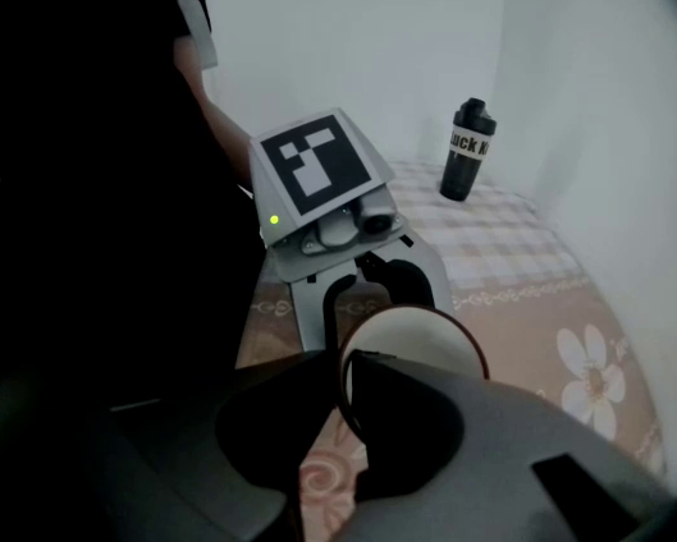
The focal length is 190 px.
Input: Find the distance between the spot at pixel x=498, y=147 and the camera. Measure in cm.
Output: 44.4
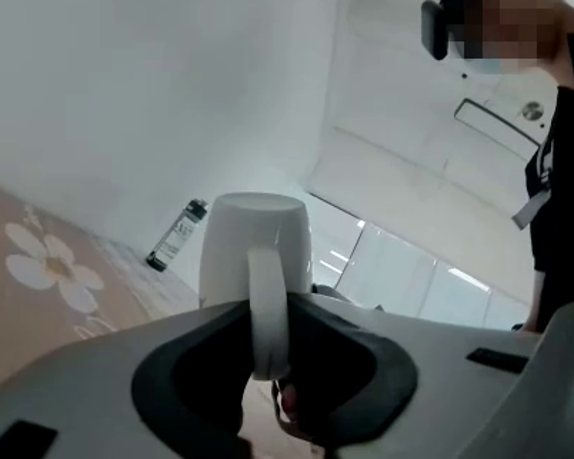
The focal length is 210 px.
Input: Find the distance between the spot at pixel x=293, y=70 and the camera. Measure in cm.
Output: 91.3
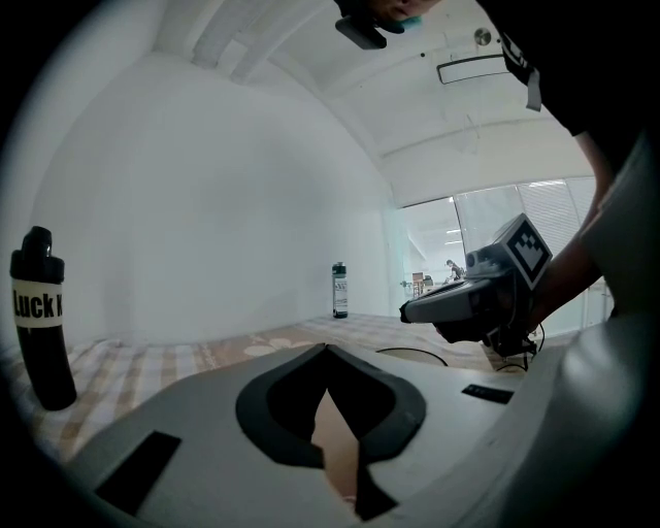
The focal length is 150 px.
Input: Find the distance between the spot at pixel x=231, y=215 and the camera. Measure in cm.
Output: 46.1
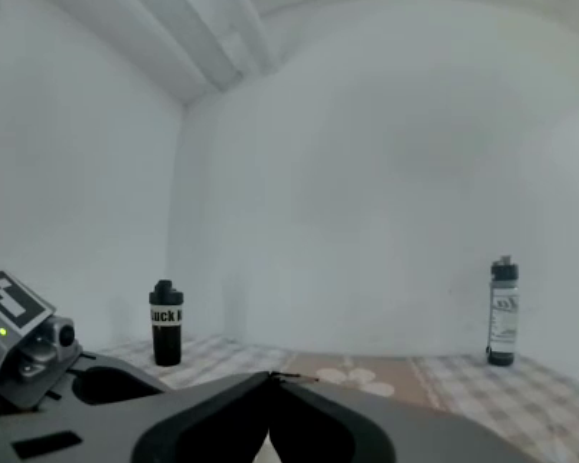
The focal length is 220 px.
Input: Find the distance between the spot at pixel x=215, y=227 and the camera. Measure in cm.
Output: 78.6
